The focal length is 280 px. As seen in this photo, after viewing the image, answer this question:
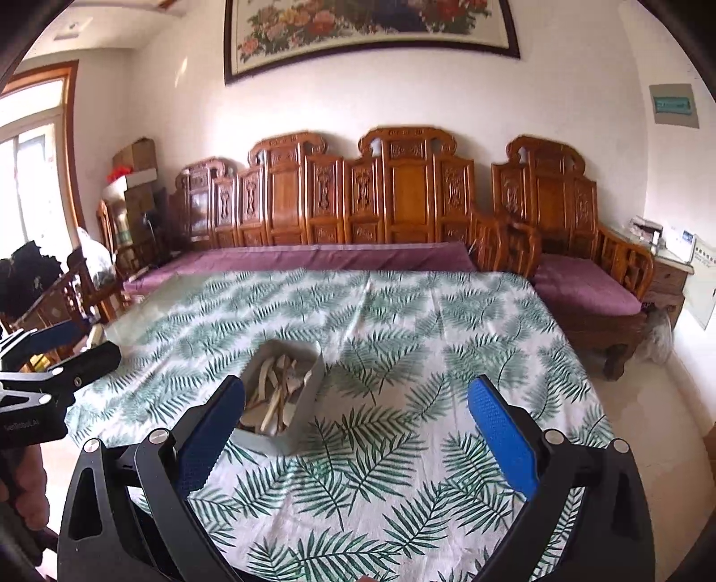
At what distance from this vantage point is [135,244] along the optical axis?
1420mm

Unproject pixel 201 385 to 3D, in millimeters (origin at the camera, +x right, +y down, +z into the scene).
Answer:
(-307, 164, 465)

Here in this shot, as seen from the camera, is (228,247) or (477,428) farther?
(228,247)

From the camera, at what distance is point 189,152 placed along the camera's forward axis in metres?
1.525

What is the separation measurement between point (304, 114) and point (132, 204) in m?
1.392

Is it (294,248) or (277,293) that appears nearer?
(277,293)

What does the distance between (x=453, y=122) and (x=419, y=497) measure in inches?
61.38

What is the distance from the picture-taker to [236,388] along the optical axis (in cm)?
10.3

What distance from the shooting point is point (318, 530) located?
241 millimetres

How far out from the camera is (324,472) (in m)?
0.316

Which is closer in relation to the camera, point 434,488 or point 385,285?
point 434,488

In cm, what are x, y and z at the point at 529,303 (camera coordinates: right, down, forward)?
(46.0, 0.4, 63.3)

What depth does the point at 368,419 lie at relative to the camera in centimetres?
39.4

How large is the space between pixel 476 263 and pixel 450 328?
705 millimetres

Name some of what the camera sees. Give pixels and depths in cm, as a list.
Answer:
- wooden armchair [582, 278]: 92.0 cm

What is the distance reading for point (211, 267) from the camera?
135.7cm

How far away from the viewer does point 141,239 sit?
1.528 m

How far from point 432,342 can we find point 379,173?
1110mm
